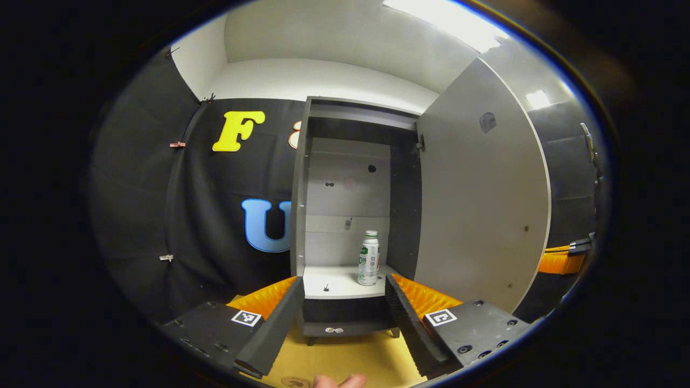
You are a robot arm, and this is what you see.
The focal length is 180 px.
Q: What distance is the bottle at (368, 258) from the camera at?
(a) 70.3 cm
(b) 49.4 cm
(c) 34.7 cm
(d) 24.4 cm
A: b
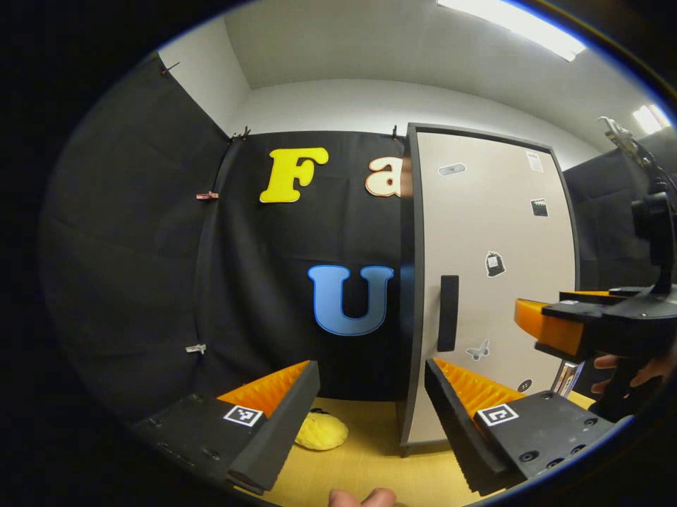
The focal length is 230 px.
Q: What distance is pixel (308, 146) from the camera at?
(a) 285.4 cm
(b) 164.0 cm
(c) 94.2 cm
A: c
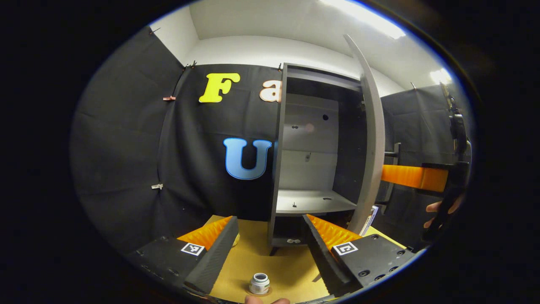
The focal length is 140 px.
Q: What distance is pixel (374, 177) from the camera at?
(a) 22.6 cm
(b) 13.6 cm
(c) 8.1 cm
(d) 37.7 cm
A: d
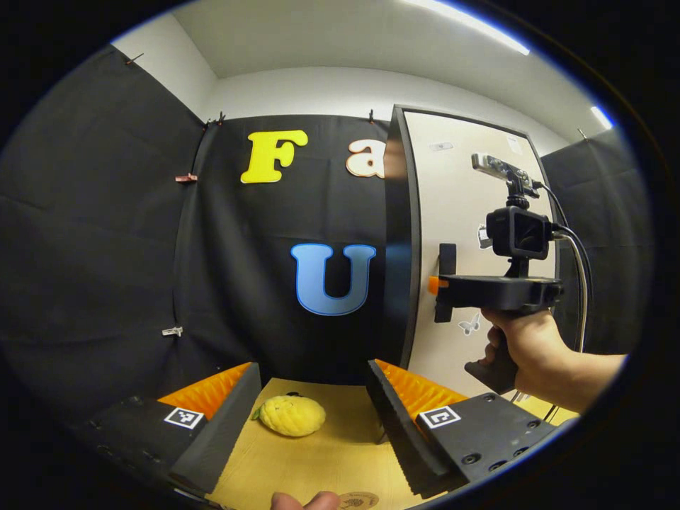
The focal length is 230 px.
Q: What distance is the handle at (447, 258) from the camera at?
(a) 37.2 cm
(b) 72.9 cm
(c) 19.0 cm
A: a
